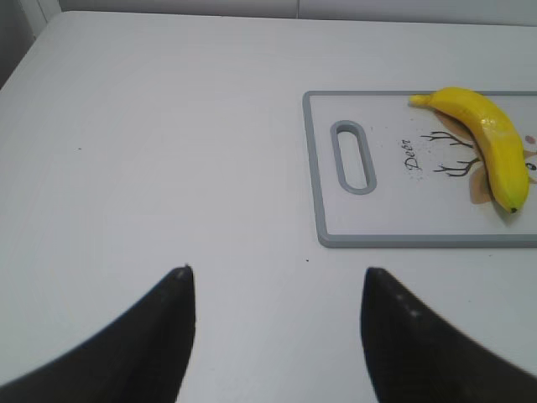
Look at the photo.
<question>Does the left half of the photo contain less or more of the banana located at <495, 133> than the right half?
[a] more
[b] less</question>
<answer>b</answer>
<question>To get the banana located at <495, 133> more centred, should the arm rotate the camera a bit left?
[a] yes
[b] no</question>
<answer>b</answer>
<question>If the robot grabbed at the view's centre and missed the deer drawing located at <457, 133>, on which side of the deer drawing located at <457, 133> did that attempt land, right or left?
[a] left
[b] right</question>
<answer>a</answer>
